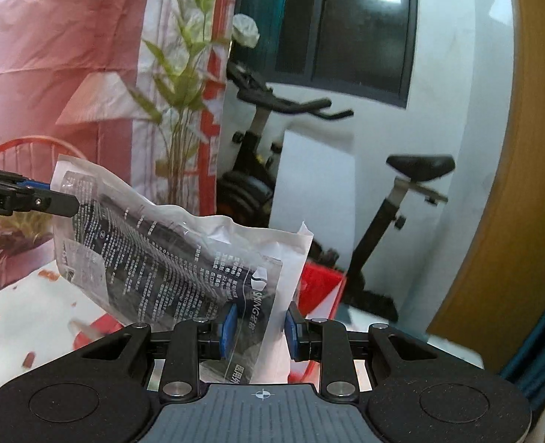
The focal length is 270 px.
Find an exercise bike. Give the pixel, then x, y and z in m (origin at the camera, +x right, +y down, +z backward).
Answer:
(376, 229), at (0.380, 0.023, -0.967)

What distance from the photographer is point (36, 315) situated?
1.222 feet

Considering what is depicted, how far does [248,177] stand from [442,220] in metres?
0.845

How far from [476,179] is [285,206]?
2.263 ft

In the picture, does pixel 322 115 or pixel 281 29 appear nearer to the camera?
pixel 322 115

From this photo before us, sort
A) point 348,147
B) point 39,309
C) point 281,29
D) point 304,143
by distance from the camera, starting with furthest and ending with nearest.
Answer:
point 281,29, point 348,147, point 304,143, point 39,309

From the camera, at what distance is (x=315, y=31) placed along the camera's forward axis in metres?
1.221

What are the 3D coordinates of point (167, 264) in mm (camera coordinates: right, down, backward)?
(-61, 24, -152)

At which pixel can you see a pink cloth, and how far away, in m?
(67, 56), 0.399 m

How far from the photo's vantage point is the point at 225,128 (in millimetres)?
1138

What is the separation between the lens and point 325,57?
4.090 feet

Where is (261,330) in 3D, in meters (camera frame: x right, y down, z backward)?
(-0.005, 0.054, -0.131)

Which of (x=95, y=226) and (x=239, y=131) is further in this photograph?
(x=239, y=131)

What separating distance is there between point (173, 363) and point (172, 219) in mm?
103

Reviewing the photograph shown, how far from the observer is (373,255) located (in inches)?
50.65

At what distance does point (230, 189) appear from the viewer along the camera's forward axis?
1.173 m

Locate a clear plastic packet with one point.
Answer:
(183,250)

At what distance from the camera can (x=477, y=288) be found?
0.556 m

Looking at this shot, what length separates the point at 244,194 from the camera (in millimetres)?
1149

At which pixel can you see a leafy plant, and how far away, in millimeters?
(183, 93), 774 millimeters

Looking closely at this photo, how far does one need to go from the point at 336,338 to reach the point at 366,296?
132.2 cm
